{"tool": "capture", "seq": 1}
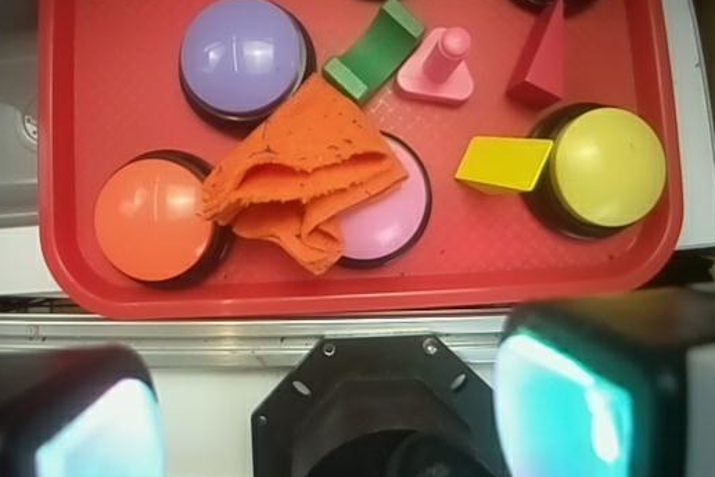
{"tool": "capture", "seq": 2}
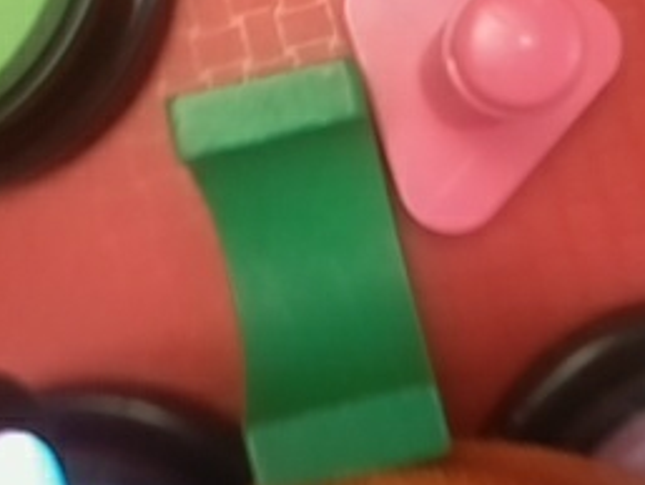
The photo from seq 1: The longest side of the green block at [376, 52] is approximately 6.3 cm.
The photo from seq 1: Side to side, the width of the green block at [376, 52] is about 3.0 cm.
